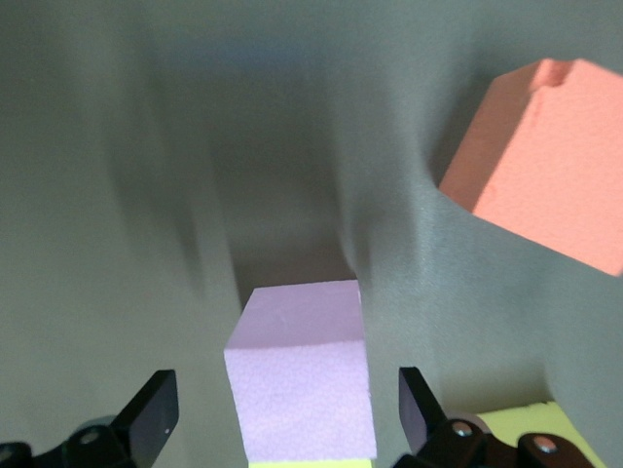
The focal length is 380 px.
Which way would a fan aimed from the orange block seen at 544,180 at the pink block seen at 303,380 push the air, left or right as seen by the camera?
Answer:
left
To nest the orange block seen at 544,180 onto the pink block seen at 303,380, which horizontal direction must the orange block seen at 544,180 move as the camera sees it: left or right?
Answer:
left
With y growing downward, would a filter keeping objects whose y is greater than the y of the pink block seen at 303,380 keep the orange block seen at 544,180?
Answer:
no
